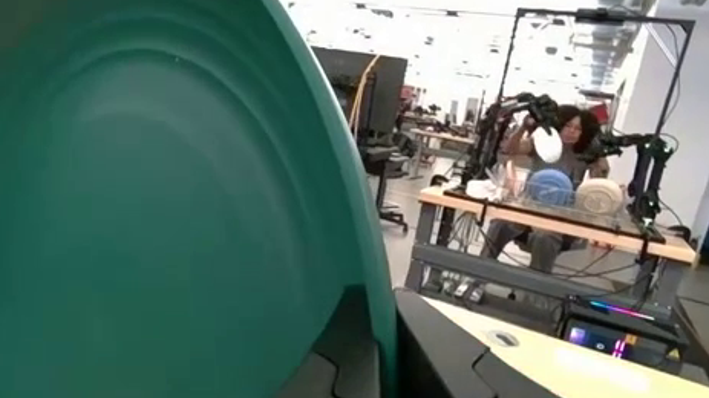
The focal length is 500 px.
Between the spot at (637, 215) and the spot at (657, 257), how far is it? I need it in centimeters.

24.4 cm

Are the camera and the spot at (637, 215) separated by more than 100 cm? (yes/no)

Yes

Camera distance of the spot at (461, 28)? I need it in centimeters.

508.0 cm

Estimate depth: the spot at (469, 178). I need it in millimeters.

2796 mm

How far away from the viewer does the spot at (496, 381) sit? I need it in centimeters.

6.4 cm

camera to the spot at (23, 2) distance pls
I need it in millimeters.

172 mm

